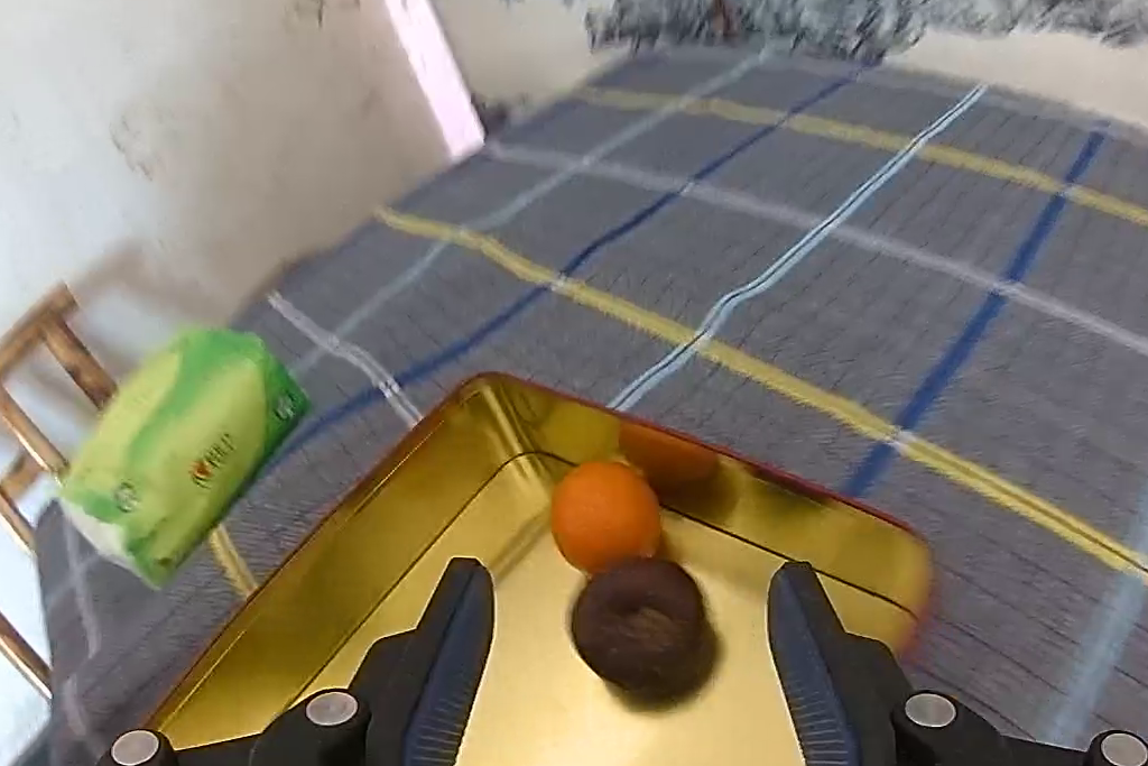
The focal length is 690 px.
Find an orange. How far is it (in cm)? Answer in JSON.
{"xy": [608, 517], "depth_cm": 21.4}
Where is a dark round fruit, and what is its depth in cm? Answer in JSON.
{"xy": [641, 629], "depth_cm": 18.9}
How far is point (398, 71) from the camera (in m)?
0.99
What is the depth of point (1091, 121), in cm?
37.6
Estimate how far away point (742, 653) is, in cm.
20.2
